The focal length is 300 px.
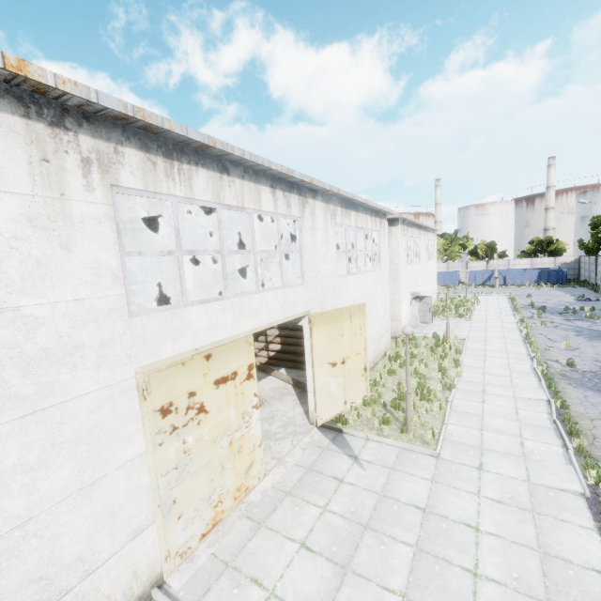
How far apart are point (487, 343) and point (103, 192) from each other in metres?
20.3

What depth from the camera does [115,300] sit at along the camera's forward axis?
4.69m

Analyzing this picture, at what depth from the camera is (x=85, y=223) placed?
433 centimetres

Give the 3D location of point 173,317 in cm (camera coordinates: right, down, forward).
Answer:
(-235, 32, 555)

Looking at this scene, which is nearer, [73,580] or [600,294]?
[73,580]

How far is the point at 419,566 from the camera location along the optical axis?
18.0ft

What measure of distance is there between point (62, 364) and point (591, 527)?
9.96 m

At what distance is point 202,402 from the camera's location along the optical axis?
609 cm

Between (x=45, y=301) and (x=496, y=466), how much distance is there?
10293 millimetres

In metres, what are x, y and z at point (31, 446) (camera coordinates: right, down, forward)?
(-3.44, 1.87, 3.84)

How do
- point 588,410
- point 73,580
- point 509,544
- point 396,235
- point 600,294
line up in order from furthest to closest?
point 600,294 → point 396,235 → point 588,410 → point 509,544 → point 73,580

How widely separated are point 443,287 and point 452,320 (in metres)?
22.2

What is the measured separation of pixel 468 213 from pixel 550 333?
7001 centimetres

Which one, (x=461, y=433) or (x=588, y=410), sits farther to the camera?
(x=588, y=410)

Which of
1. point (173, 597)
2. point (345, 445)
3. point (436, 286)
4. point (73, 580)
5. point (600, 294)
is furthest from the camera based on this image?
point (600, 294)

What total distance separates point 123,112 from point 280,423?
9.52 m

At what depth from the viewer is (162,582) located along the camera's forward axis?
5.43m

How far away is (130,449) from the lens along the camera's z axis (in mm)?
4914

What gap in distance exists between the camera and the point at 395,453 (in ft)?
28.4

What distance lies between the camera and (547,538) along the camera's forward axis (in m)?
5.84

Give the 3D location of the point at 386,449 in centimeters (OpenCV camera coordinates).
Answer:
(253, 439, 886)

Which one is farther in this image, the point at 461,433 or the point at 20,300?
the point at 461,433

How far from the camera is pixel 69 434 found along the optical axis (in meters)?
4.18
